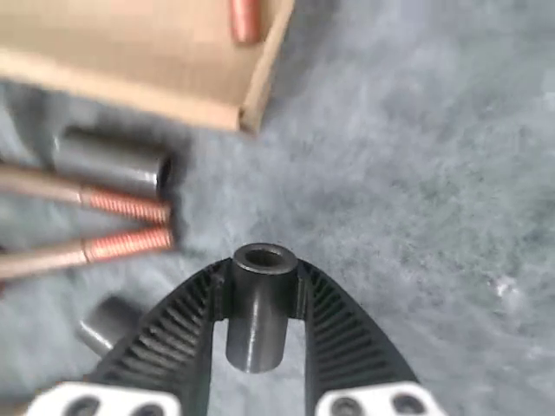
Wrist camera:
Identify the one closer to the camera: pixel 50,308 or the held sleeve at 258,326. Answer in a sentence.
Of pixel 50,308 and the held sleeve at 258,326, the shallower in depth is the held sleeve at 258,326.

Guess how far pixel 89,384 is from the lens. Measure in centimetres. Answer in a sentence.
In camera coordinates, pixel 89,384 has a depth of 7.5 centimetres.

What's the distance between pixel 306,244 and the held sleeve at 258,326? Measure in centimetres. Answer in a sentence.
The straight-line distance between pixel 306,244 and the held sleeve at 258,326 is 4.1 centimetres.

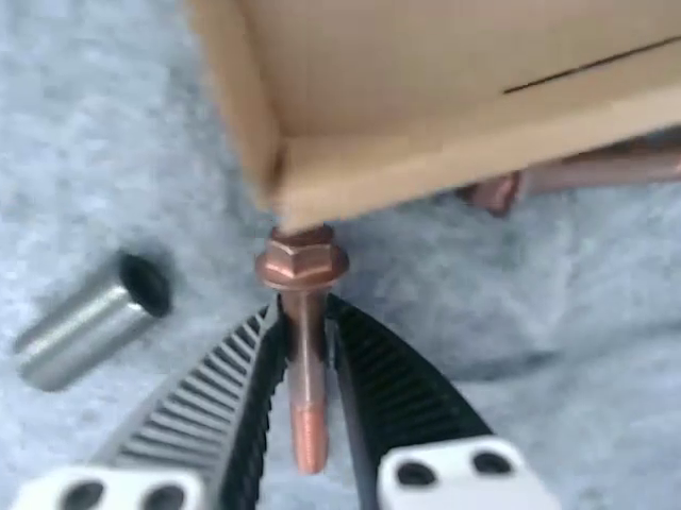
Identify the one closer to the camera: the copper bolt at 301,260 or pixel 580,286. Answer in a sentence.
Of the copper bolt at 301,260 and pixel 580,286, the shallower in depth is the copper bolt at 301,260.

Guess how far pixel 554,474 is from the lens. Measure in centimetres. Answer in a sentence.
In camera coordinates, pixel 554,474 has a depth of 15.8 centimetres.

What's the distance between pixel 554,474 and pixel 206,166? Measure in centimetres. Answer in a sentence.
The straight-line distance between pixel 554,474 and pixel 206,166 is 14.5 centimetres.

